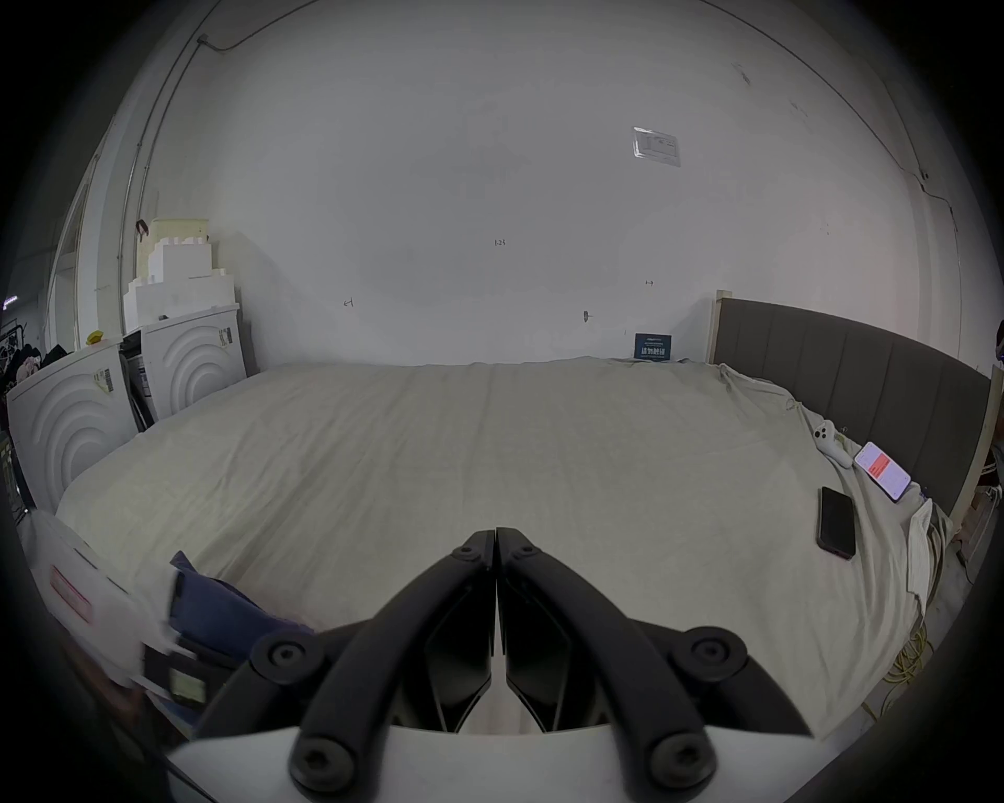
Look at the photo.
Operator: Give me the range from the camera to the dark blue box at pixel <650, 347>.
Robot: 1152mm
